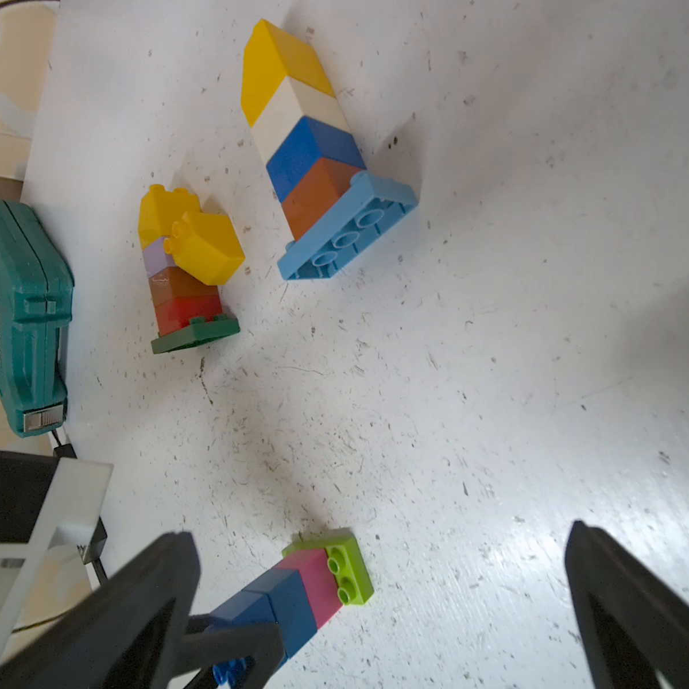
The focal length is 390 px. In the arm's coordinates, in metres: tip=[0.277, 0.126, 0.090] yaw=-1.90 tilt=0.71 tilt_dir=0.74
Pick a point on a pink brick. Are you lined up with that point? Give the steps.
Pink brick: at (305, 561)
Going straight down, the gripper lands at: (499, 440)
Error right in the picture ≈ -0.094 m
Error up in the picture ≈ -0.082 m
Picture right, in the arm's axes = (cos(yaw), sin(yaw)) = (cos(-1.90), sin(-1.90)) = (-0.323, -0.946)
Picture up, in the arm's axes = (-sin(yaw), cos(yaw)) = (0.946, -0.323)
Move = error right × picture right + error up × picture up = -0.094 × (-0.323, -0.946) + (-0.082) × (0.946, -0.323) = (-0.047, 0.115) m
Target = tip + move = (0.277, 0.126) + (-0.047, 0.115) = (0.230, 0.241) m
Distance to move = √((-0.047)² + 0.115²) = 0.124 m
Lined up (within 0.02 m)? 0.124 ≥ 0.02, so no
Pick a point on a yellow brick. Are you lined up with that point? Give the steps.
Yellow brick: at (279, 55)
Going straight down, the gripper lands at: (499, 440)
Error right in the picture ≈ -0.091 m
Error up in the picture ≈ 0.151 m
Picture right, in the arm's axes = (cos(yaw), sin(yaw)) = (cos(-1.90), sin(-1.90)) = (-0.323, -0.946)
Picture up, in the arm's axes = (-sin(yaw), cos(yaw)) = (0.946, -0.323)
Move = error right × picture right + error up × picture up = -0.091 × (-0.323, -0.946) + 0.151 × (0.946, -0.323) = (0.172, 0.037) m
Target = tip + move = (0.277, 0.126) + (0.172, 0.037) = (0.449, 0.163) m
Distance to move = √(0.172² + 0.037²) = 0.176 m
Lined up (within 0.02 m)? 0.176 ≥ 0.02, so no
